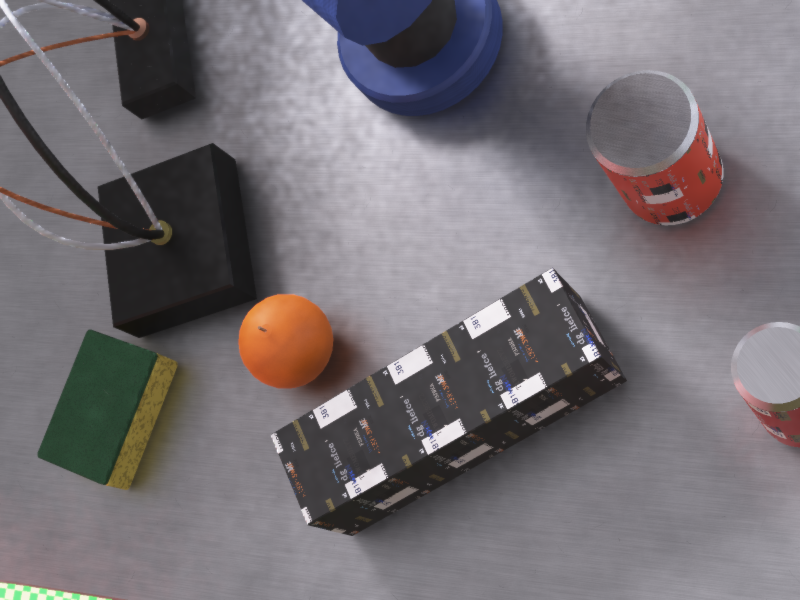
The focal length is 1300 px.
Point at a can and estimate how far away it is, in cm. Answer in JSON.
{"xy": [655, 147], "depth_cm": 83.3}
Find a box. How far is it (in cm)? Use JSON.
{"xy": [447, 406], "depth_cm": 87.6}
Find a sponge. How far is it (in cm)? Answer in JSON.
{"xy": [107, 410], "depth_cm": 102.8}
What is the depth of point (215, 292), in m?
1.016
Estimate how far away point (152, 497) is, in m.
1.035
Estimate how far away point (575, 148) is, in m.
0.975
